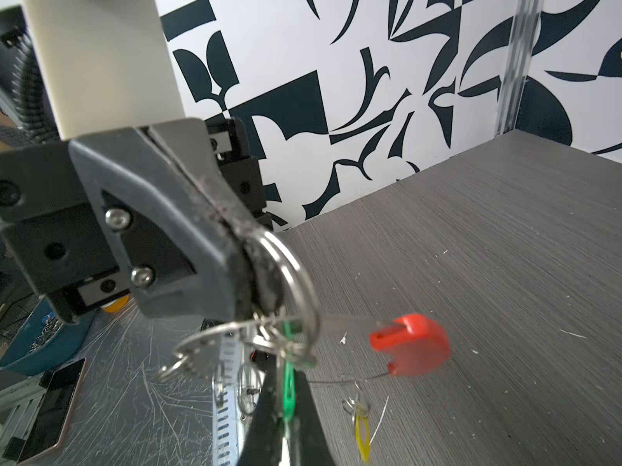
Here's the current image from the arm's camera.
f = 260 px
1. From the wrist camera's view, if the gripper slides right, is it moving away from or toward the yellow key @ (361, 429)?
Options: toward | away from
toward
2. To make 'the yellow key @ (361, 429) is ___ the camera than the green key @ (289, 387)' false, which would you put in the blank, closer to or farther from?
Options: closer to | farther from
closer to
